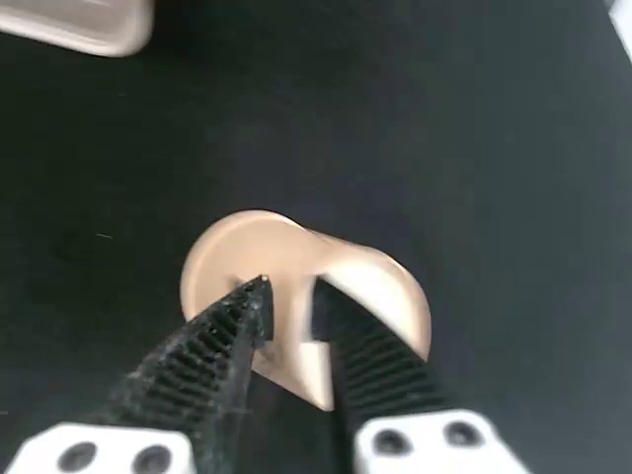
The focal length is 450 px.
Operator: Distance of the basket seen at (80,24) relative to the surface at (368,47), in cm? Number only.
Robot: 14.0
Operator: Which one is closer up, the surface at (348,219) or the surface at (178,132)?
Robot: surface at (178,132)
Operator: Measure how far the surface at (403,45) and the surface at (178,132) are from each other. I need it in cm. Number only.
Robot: 13.8
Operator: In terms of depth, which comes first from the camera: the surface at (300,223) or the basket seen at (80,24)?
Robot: basket seen at (80,24)
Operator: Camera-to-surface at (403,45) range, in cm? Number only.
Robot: 25.4
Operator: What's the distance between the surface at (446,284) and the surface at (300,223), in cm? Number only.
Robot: 10.8
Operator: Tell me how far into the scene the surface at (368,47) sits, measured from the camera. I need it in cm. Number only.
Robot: 24.3
